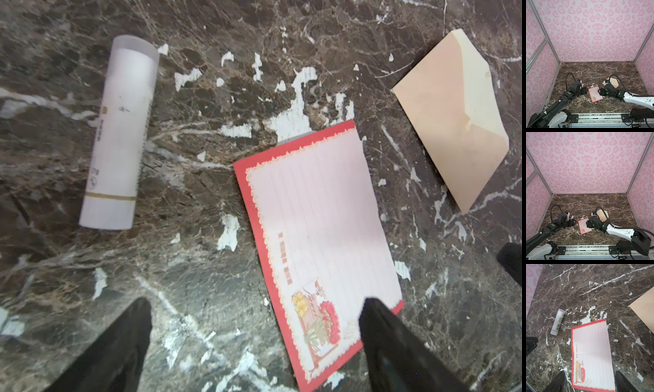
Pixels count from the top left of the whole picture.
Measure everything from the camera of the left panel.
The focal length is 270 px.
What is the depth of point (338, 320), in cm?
21.9
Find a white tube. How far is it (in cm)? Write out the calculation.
Pixel: (119, 131)
Endpoints: (105, 229), (137, 37)
Size in pixels = √((137 − 105)² + (229 − 37)²) = 195 px
Physical size ≈ 9.6 cm
Depth = focal length × physical size ÷ size in pixels = 270 × 9.6 ÷ 195 = 13.3 cm
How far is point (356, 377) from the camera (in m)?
0.227
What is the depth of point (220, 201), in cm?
18.6
